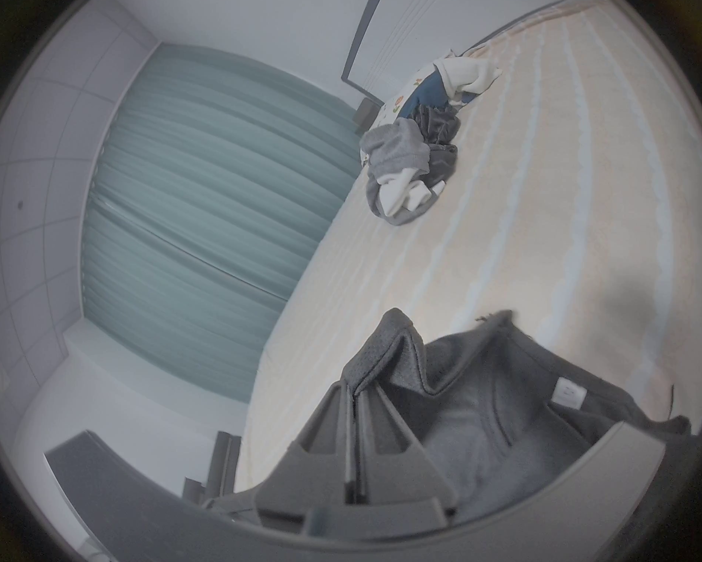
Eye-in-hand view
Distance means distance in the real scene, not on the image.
The estimated distance from the spot at <318, 291> to the spot at <201, 160> is 149cm.
Straight-line distance, the spot at <475, 205> to the spot at <484, 367>: 19cm.
The distance between the lens and the spot at <201, 160> is 110cm.
As for the spot at <475, 205> and the spot at <183, 215>, the farther away is the spot at <183, 215>.
